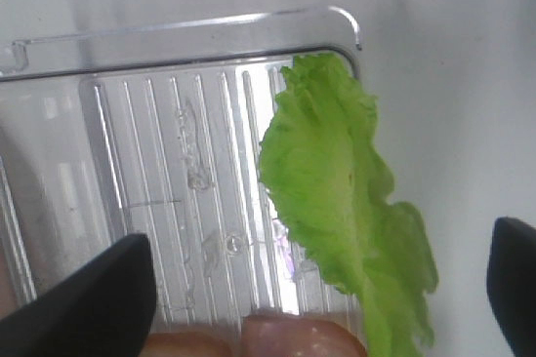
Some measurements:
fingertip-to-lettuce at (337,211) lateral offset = Right 1.1 centimetres.
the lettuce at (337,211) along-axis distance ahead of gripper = 7.1 centimetres.
